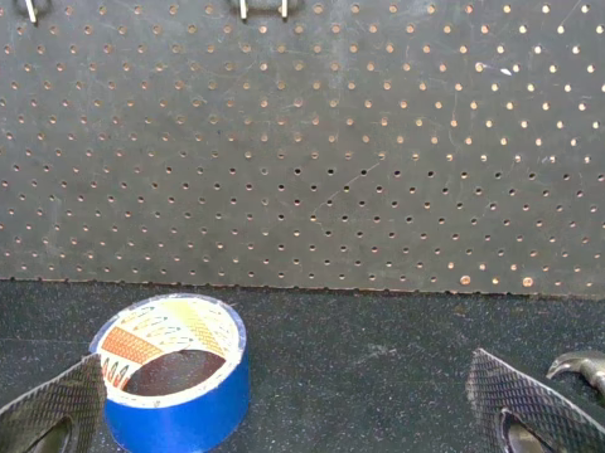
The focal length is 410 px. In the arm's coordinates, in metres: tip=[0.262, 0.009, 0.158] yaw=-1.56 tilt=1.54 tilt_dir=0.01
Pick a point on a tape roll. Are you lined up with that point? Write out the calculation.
Tape roll: at (175, 368)
Going straight down, the gripper lands: below the picture
Gap right in the picture ≈ -0.081 m
Gap up in the picture ≈ 0.128 m
Picture right, in the arm's axes = (cos(yaw), sin(yaw)) = (cos(-1.56), sin(-1.56)) = (0.011, -1.000)
Picture up, in the arm's axes = (-sin(yaw), cos(yaw)) = (1.000, 0.011)
Move = gap right × picture right + gap up × picture up = -0.081 × (0.011, -1.000) + 0.128 × (1.000, 0.011) = (0.127, 0.082) m
Goal = tip + move = (0.262, 0.009) + (0.127, 0.082) = (0.389, 0.091) m
Distance to move = √(0.127² + 0.082²) = 0.151 m
Lined up (within 0.02 m)? 0.151 ≥ 0.02, so no
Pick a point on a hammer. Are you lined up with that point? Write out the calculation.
Hammer: at (601, 371)
Going straight down, the gripper lands: below the picture
Gap right in the picture ≈ 0.198 m
Gap up in the picture ≈ 0.113 m
Picture right, in the arm's axes = (cos(yaw), sin(yaw)) = (cos(-1.56), sin(-1.56)) = (0.011, -1.000)
Picture up, in the arm's axes = (-sin(yaw), cos(yaw)) = (1.000, 0.011)
Move = gap right × picture right + gap up × picture up = 0.198 × (0.011, -1.000) + 0.113 × (1.000, 0.011) = (0.115, -0.197) m
Goal = tip + move = (0.262, 0.009) + (0.115, -0.197) = (0.377, -0.188) m
Distance to move = √(0.115² + (-0.197)²) = 0.228 m
Lined up (within 0.02 m)? 0.228 ≥ 0.02, so no
